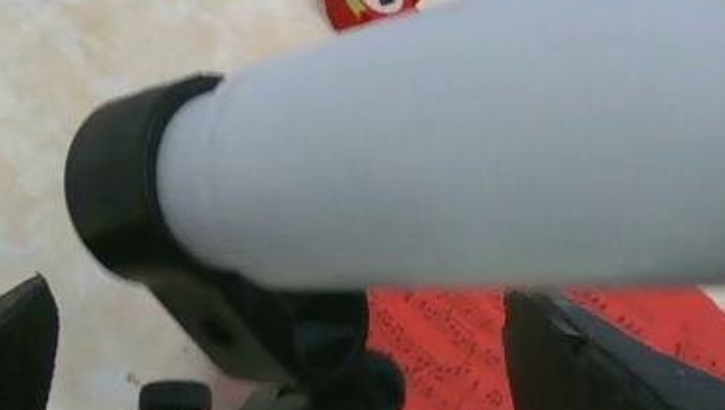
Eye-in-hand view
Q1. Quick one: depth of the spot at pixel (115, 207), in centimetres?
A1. 10.2 cm

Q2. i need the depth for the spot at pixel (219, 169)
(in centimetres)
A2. 9.2 cm

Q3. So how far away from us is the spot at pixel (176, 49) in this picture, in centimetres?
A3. 40.4 cm

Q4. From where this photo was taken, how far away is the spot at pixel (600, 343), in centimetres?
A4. 11.4 cm

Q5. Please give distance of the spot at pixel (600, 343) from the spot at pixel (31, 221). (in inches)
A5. 10.8 in

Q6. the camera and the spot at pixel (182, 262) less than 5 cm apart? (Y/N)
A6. N

